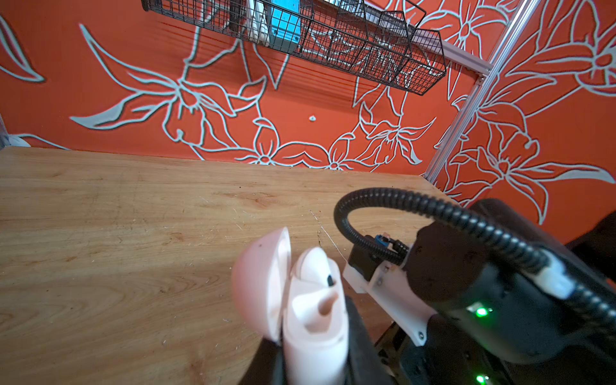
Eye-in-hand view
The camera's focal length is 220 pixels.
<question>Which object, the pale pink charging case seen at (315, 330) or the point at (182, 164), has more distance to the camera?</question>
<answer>point at (182, 164)</answer>
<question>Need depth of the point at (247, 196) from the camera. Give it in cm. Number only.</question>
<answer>45.9</answer>
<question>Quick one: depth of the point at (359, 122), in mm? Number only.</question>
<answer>665</answer>
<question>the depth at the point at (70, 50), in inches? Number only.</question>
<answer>14.6</answer>
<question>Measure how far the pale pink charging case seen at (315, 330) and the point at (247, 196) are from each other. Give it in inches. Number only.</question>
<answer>16.4</answer>
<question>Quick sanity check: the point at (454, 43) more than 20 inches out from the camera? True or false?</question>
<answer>True.</answer>
